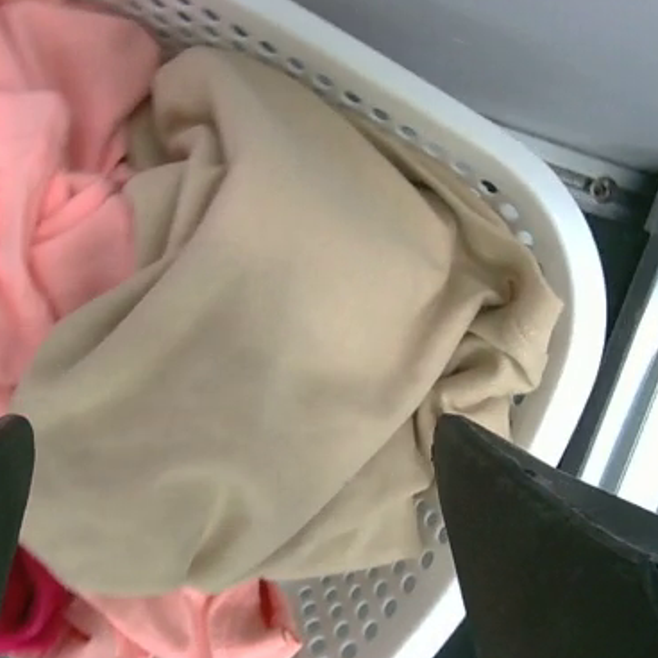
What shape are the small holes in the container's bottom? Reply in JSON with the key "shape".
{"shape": "round"}
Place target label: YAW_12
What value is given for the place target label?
The place target label is YAW_12.
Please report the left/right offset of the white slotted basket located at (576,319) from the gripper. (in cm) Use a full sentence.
The horizontal offset in the image from the tool tip to the white slotted basket located at (576,319) is 11.3 cm right.
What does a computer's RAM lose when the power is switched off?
Its stored data
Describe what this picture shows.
A close view from a gripper shows beige, pink and dark pink cloth items piled in a white plastic basket with small holes in its sides.
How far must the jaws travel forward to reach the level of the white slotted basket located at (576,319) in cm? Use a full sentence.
The white slotted basket located at (576,319) lies ahead of the gripper tips, along the gripper axis, by 7.2 cm.
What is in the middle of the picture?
It is a crumpled piece of beige fabric.
